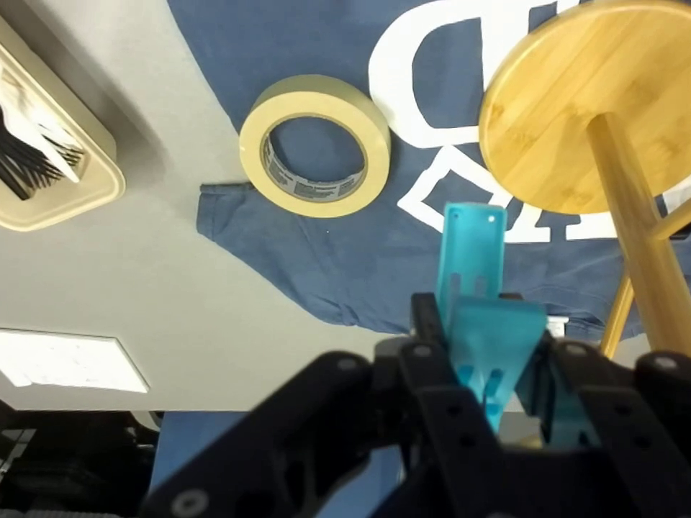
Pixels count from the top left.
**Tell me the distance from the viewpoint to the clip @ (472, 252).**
16.4 cm

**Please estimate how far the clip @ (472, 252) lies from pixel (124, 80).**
34.6 cm

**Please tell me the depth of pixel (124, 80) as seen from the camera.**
40.7 cm

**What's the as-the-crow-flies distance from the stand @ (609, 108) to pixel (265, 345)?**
47.4 cm

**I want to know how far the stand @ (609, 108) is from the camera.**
34.0 cm

